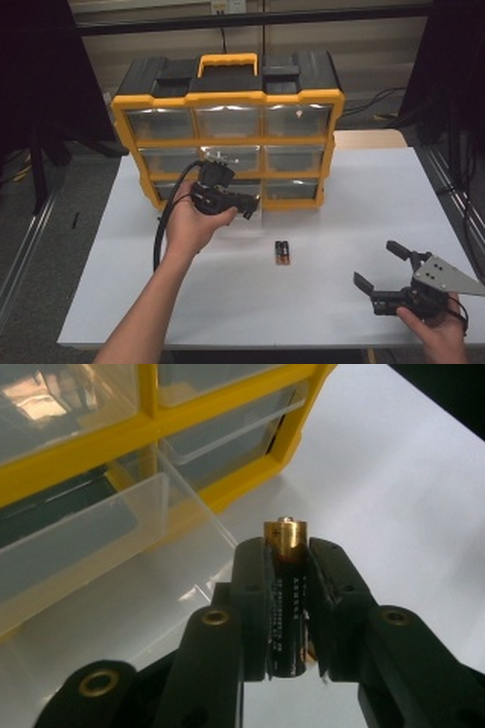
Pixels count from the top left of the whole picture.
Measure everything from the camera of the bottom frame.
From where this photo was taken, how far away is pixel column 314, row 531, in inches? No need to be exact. 12
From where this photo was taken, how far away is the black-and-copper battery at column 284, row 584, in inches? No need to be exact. 4
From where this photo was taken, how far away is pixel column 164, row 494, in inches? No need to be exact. 7
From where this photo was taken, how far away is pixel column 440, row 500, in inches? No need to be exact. 14
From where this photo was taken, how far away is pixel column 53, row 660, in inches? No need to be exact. 8
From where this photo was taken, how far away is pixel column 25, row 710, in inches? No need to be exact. 8
